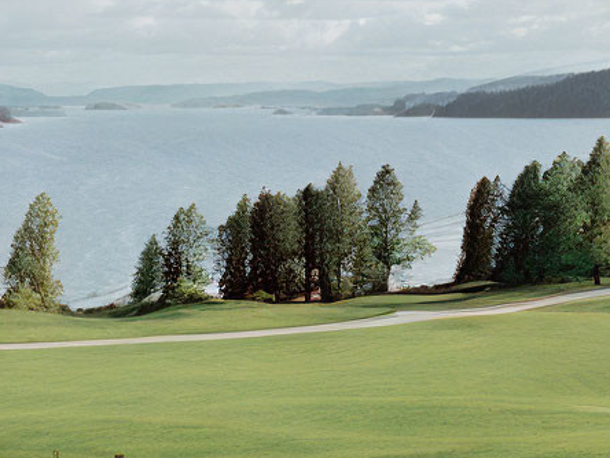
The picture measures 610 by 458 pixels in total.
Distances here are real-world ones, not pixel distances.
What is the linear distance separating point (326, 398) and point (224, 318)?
3505cm

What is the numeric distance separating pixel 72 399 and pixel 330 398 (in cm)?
1035

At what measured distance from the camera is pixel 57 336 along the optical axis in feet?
198

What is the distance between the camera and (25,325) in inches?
2710

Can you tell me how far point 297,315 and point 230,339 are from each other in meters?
13.7

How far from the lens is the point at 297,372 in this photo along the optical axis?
4231 centimetres

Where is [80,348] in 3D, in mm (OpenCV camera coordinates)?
(-12439, 6623, 53053)

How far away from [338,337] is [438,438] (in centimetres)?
2531

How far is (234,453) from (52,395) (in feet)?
47.9

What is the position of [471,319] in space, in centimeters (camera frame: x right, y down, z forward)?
(958, 527, 5666)

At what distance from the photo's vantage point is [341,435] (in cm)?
2860

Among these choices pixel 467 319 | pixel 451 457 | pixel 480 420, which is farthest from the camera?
pixel 467 319

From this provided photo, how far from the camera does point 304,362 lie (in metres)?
45.2

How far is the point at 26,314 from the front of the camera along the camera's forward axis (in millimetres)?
75643

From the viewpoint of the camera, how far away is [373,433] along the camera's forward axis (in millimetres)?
28787

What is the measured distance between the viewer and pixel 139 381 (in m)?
40.8

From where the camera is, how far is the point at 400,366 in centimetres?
4254

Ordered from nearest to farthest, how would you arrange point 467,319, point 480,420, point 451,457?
point 451,457 < point 480,420 < point 467,319

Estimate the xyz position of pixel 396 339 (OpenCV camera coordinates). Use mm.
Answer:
(4767, 5789, 51208)

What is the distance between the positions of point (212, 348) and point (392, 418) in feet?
72.2

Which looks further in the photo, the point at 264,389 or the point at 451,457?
the point at 264,389

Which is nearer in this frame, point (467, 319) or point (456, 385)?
point (456, 385)

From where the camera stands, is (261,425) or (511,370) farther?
(511,370)
